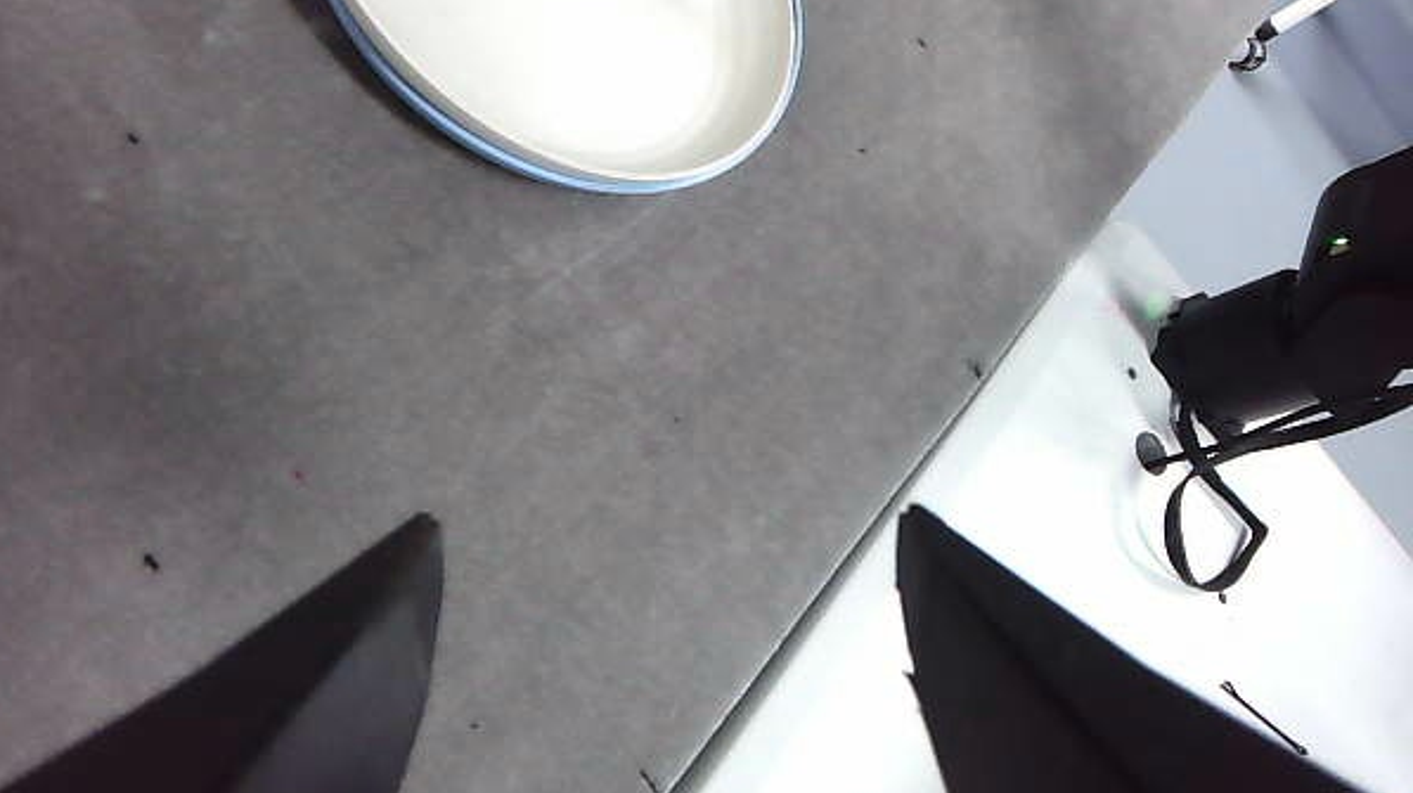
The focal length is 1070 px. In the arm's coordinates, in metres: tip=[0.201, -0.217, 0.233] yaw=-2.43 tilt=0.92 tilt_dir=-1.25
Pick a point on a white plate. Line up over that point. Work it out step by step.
White plate: pixel (599, 27)
Going straight down, the gripper lands at: (332, 709)
Offset right in the picture ≈ 0.063 m
Offset up in the picture ≈ 0.246 m
Picture right, in the arm's axes = (cos(yaw), sin(yaw)) = (cos(-2.43), sin(-2.43)) = (-0.757, -0.653)
Picture up, in the arm's axes = (-sin(yaw), cos(yaw)) = (0.653, -0.757)
Move = offset right × picture right + offset up × picture up = 0.063 × (-0.757, -0.653) + 0.246 × (0.653, -0.757) = (0.113, -0.227) m
New position = tip + move = (0.201, -0.217) + (0.113, -0.227) = (0.314, -0.444) m
Length of the move = √(0.113² + (-0.227)²) = 0.254 m
Lined up before moving (within 0.02 m)? 0.254 ≥ 0.02, so no
